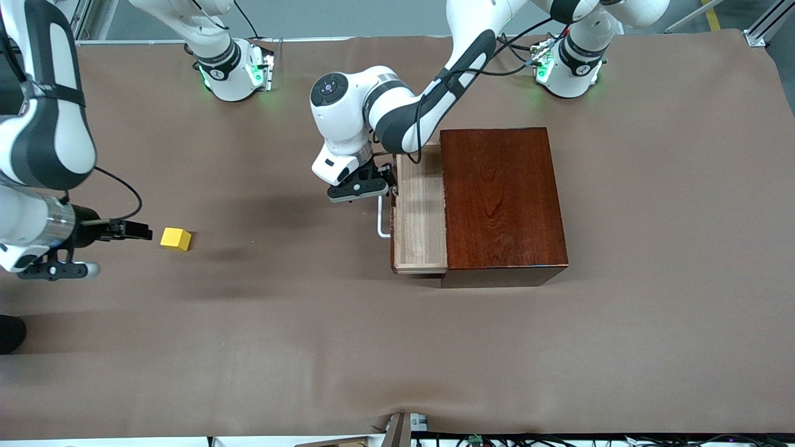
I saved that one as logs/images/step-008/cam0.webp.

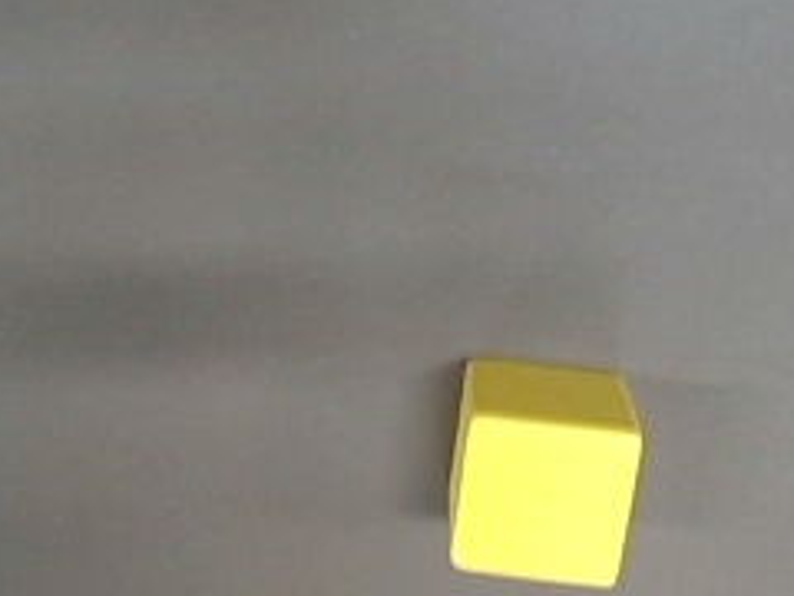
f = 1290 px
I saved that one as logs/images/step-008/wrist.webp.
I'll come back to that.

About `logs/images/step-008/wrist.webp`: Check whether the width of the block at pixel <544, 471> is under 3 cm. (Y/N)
N.
